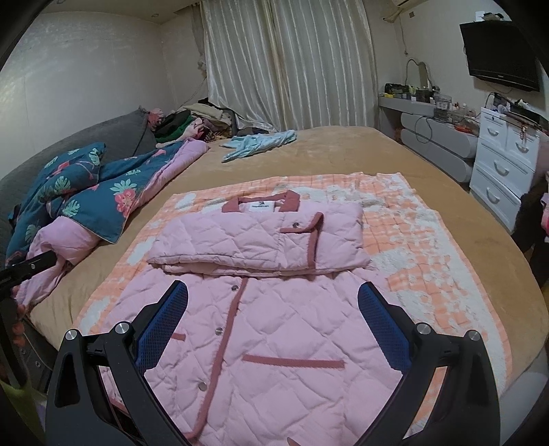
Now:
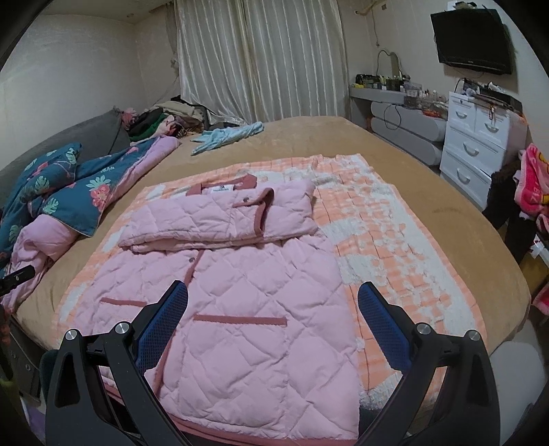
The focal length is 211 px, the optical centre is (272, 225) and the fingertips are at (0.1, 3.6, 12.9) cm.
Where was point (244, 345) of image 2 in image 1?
[300, 389]
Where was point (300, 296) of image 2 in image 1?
[357, 338]
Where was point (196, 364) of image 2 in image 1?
[247, 407]
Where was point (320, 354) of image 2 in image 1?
[377, 396]
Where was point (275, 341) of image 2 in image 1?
[333, 385]
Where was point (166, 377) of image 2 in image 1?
[211, 417]
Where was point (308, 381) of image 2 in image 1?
[364, 423]
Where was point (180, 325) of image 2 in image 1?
[226, 363]
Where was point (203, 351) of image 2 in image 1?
[255, 395]
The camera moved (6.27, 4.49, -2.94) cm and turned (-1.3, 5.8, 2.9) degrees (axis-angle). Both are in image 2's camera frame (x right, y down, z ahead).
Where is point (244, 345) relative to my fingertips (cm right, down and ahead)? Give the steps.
In image 1: (300, 389)
Lens distortion: too large to triangulate
Depth by eye ≈ 24.3 cm
Right of the camera ≈ -3.7 cm
Down from the camera ≈ 15.9 cm
Offset = (right, down, depth) − fingertips = (-3.7, 15.9, 24.3) − (0.1, 3.6, 12.9) = (-3.8, 12.3, 11.4) cm
Between the fingers? no
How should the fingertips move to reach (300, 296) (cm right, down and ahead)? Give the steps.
In image 1: (357, 338)
Lens distortion: too large to triangulate
Depth by eye ≈ 29.3 cm
Right of the camera ≈ 4.0 cm
Down from the camera ≈ 10.5 cm
Offset = (right, down, depth) − fingertips = (4.0, 10.5, 29.3) − (0.1, 3.6, 12.9) = (3.9, 6.9, 16.4) cm
Between the fingers? no
